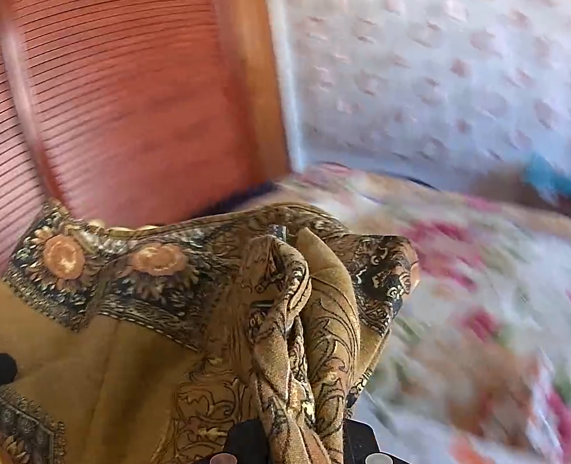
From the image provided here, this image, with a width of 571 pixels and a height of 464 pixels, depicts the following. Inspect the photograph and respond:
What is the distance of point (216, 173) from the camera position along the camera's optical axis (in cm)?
121.6

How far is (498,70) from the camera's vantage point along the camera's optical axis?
1.347 meters

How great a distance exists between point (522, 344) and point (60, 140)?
1.167 m

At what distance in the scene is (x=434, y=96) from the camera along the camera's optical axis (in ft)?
5.296

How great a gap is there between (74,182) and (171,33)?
0.525 metres

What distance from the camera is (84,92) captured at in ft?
2.519

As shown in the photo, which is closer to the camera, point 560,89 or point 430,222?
point 430,222

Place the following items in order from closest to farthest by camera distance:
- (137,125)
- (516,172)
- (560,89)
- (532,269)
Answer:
(532,269)
(137,125)
(560,89)
(516,172)

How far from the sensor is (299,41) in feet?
6.218

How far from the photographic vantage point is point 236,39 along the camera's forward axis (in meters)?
1.130

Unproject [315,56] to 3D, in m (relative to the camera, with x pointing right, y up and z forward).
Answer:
(0.159, 1.044, 1.894)

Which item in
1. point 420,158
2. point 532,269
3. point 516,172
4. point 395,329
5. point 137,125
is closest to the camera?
point 395,329

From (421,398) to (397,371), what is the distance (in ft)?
0.238

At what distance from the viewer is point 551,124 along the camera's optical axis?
1.289 meters

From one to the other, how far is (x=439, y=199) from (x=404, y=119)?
31.09 inches

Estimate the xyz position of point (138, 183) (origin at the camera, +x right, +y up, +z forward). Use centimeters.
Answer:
(-42.3, 15.6, 96.8)

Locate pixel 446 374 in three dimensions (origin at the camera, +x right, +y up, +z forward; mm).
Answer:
(296, -251, 561)

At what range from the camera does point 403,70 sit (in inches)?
64.67

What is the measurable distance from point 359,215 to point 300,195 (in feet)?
0.717

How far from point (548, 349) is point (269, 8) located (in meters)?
2.192

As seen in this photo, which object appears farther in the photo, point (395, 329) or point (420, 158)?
point (420, 158)

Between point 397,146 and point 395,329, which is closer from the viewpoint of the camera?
point 395,329

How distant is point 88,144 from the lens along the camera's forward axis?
817 mm
